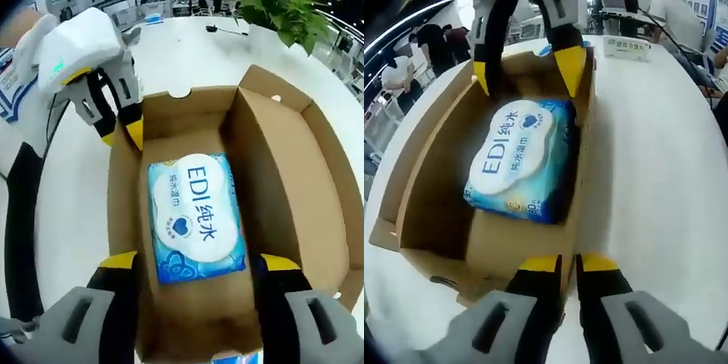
Out of the wet wipes at (520, 158) and the spot at (446, 134), which is closer in?
(1) the wet wipes at (520, 158)
(2) the spot at (446, 134)
(1)
whether the spot at (438, 250) is farther from the viewer than the spot at (562, 60)
(1) No
(2) Yes
(2)
Is the spot at (610, 76) further back in the scene than the spot at (509, 265)?
(1) No
(2) Yes
(2)
Distance of the spot at (523, 67) from the lens?
(1) 8.1in
(2) 11.9in
(1)
What's the spatial distance between the wet wipes at (520, 158) and the spot at (562, 60)?
(1) 5.0in
(2) 3.4in
(2)
